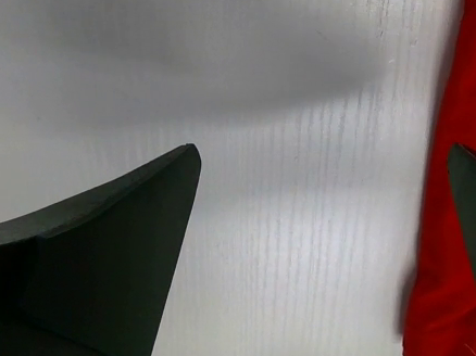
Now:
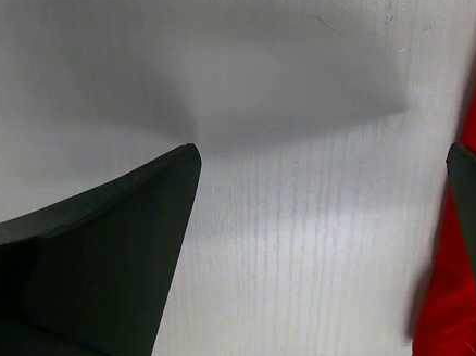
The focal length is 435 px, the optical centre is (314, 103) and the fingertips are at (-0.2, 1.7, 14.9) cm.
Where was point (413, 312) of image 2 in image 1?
[402, 307]
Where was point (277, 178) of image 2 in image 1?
[279, 170]
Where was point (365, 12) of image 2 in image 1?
[358, 27]
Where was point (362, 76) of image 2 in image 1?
[355, 83]
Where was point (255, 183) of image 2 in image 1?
[260, 174]
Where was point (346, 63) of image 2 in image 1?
[341, 71]
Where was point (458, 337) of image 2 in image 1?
[440, 333]
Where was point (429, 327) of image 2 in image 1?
[416, 323]
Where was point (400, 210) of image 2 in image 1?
[389, 203]
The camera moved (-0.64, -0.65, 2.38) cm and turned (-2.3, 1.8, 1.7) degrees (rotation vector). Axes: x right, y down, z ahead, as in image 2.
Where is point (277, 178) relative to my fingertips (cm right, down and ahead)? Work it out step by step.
Match in image 1: (279, 170)
Lens distortion: small
With the camera's turn undone = (279, 170) rotated by (2.3, -1.8, -1.7) degrees = (267, 154)
Shift in y = 154 - 178 = -24 px
Pixels from centre = 154 - 103 = 51 px
Depth = (focal length * move down - pixels from centre * move ahead) / shift = (435 * (-0.65) - 51 * 2.38) / (-24) = (-282.75 - 121.38) / (-24) = -404.13 / (-24) = 16.8 cm
Right of the camera = (x - centre x) * depth / focal length = (277 - 314) * 16.8 / 435 = -1.4 cm
Down from the camera = (y - centre y) * depth / focal length = (178 - 103) * 16.8 / 435 = 2.9 cm
Offset = (right, down, depth) - fingertips = (-1.4, 2.9, 16.8) - (-0.2, 1.7, 14.9) = (-1.2, 1.2, 1.9) cm
Would the fingertips close on that exact spot? no
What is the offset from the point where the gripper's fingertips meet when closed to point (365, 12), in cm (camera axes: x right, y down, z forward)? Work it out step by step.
Match in image 1: (358, 27)
Lens distortion: small
With the camera's turn undone = (358, 27) rotated by (2.3, -1.8, -1.7) degrees = (342, 8)
Shift in x = 342 - 365 = -23 px
Pixels from centre = 342 - 314 = 28 px
Depth = (focal length * move right - pixels from centre * move ahead) / shift = (435 * (-0.64) - 28 * 2.38) / (-23) = (-278.4 - 66.64) / (-23) = -345.04 / (-23) = 15.0 cm
Right of the camera = (x - centre x) * depth / focal length = (365 - 314) * 15.0 / 435 = 1.8 cm
Down from the camera = (y - centre y) * depth / focal length = (12 - 103) * 15.0 / 435 = -3.1 cm
Offset = (right, down, depth) - fingertips = (1.8, -3.1, 15.0) - (-0.2, 1.7, 14.9) = (2.0, -4.8, 0.1) cm
Would the fingertips close on that exact spot? no
